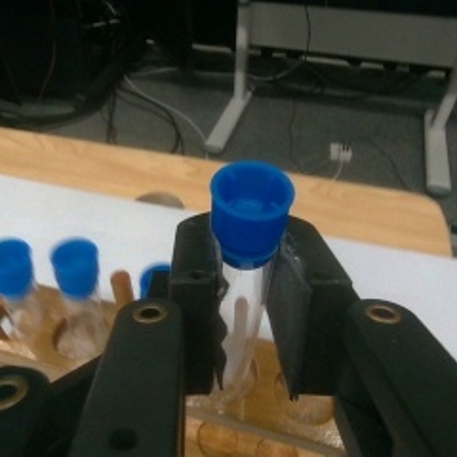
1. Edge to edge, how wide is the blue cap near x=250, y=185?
1.3 centimetres
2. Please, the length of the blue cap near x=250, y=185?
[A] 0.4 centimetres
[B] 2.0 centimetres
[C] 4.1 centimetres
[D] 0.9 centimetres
[B] 2.0 centimetres
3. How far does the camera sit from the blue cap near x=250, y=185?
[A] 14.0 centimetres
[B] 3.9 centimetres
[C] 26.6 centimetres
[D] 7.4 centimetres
[D] 7.4 centimetres
